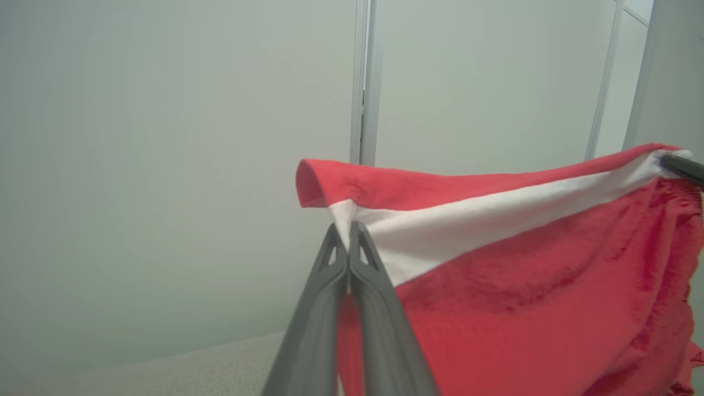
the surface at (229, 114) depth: 557 millimetres
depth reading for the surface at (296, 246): 680 millimetres
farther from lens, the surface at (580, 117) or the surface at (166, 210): the surface at (580, 117)
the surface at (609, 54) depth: 937 millimetres
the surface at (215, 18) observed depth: 510 millimetres
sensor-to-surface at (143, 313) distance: 561 millimetres
